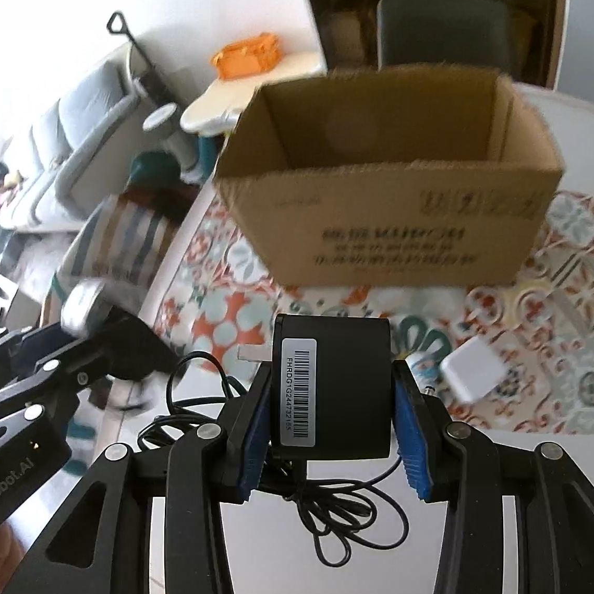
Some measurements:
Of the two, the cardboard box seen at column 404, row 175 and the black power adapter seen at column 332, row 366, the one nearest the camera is the black power adapter.
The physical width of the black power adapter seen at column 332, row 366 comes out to 4.0 cm.
